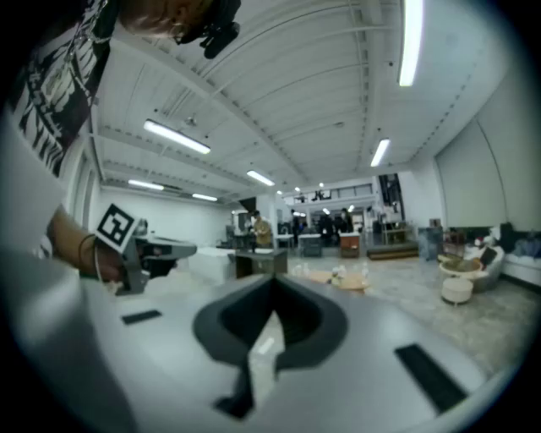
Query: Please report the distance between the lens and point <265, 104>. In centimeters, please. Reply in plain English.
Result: The distance between the lens and point <265, 104> is 152.2 cm.
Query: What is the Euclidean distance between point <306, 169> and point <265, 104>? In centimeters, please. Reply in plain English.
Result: The vector from point <306, 169> to point <265, 104> has a length of 260.6 cm.
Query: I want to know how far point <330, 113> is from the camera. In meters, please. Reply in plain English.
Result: Point <330, 113> has a depth from the camera of 1.665 m.
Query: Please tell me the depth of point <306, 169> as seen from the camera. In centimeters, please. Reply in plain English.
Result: Seen from the camera, point <306, 169> lies at a depth of 385.7 cm.
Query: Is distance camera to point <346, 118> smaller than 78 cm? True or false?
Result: false
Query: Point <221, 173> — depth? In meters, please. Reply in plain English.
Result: Point <221, 173> has a depth from the camera of 3.610 m.
